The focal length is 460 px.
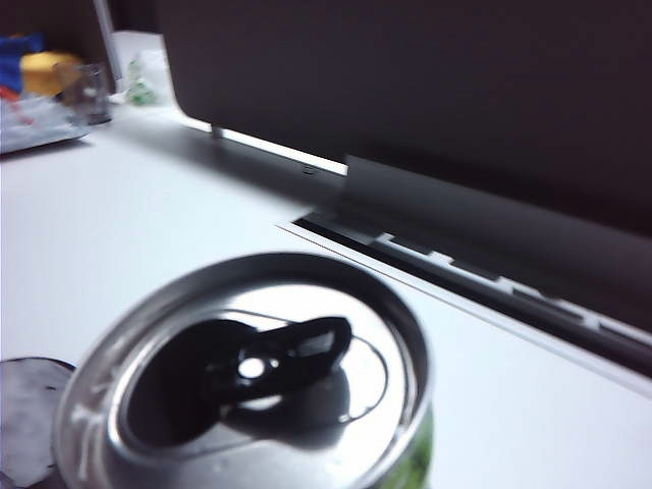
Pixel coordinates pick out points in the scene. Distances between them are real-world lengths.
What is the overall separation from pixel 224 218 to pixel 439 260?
0.242 m

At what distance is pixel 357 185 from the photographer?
540 millimetres

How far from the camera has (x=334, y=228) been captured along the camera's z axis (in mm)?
498

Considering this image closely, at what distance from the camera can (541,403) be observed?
0.297m

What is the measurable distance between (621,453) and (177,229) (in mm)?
430

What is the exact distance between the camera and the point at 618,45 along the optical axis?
35.0 centimetres

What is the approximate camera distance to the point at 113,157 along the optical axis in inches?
27.61

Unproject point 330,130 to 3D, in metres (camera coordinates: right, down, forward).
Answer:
(-0.002, -0.142, 0.586)

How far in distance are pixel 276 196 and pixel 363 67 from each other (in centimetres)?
18.1

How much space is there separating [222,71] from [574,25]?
0.479 meters

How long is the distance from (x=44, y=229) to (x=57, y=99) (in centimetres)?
49.6

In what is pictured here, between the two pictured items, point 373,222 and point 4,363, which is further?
point 373,222

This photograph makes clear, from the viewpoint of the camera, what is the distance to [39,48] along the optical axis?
0.900m

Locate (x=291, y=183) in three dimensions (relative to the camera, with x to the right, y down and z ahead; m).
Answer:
(-0.053, -0.078, 0.609)

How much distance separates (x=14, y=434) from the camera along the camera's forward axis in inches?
8.30

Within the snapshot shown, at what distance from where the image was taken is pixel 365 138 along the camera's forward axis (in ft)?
1.812

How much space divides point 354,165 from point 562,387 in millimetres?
319

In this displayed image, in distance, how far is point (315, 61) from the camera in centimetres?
55.6

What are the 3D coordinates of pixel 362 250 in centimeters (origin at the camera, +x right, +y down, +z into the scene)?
(3.0, 0.7, 46.0)

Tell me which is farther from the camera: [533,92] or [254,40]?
[254,40]

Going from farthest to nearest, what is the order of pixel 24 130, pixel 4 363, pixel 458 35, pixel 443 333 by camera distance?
pixel 24 130 > pixel 458 35 > pixel 443 333 > pixel 4 363

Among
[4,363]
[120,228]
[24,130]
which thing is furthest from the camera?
[24,130]

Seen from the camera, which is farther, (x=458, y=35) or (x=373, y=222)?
(x=373, y=222)
